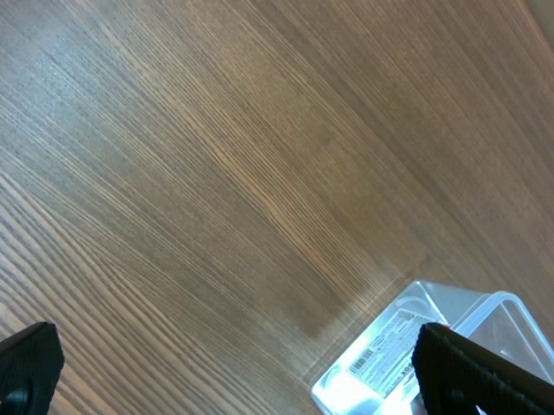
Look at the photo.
Project the fingertip-to-container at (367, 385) vector onto the approach axis: how long is it? No need to be exact.
around 0.14 metres
In the end effector frame, what up/down move lines me up with the container? No need to be exact.
down: 0.19 metres
How far do I need to slide sideways to line up with the container? No need to be exact.
right: 0.10 metres
